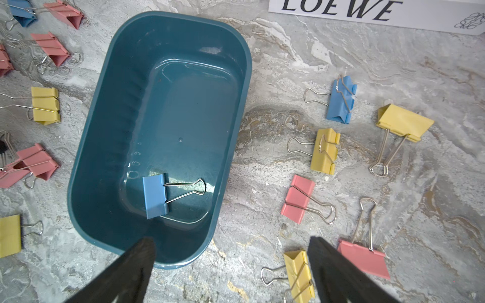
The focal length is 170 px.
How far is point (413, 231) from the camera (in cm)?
20.7
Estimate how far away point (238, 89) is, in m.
0.238
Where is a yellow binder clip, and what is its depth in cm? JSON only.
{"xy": [398, 120], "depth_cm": 20.7}
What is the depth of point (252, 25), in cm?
25.0
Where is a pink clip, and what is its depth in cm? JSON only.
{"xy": [48, 41], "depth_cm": 26.5}
